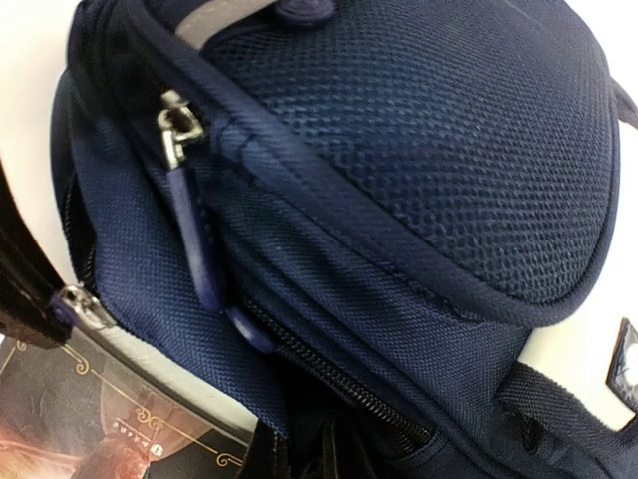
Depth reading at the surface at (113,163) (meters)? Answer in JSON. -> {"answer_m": 0.077}
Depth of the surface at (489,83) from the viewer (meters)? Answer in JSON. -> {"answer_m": 0.081}
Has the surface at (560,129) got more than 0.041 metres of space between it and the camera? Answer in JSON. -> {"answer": true}
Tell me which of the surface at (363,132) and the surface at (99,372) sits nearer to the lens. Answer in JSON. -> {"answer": "surface at (363,132)"}
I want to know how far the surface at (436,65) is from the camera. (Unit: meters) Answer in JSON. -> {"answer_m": 0.075}
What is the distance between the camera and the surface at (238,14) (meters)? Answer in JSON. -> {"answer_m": 0.064}
